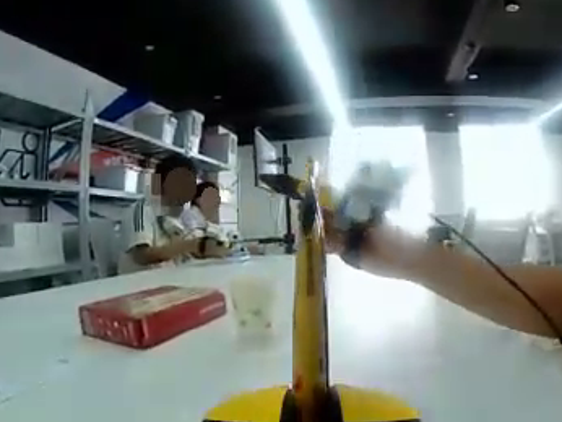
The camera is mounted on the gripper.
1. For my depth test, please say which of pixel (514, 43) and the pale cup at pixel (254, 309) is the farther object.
pixel (514, 43)
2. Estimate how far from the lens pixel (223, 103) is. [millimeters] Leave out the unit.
4657
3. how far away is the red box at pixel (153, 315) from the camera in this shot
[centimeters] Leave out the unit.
46.9
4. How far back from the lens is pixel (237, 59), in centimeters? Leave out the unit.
350.7
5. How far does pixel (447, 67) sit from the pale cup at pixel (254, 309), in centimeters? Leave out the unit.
413.1
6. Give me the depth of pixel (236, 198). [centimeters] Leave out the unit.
509.7
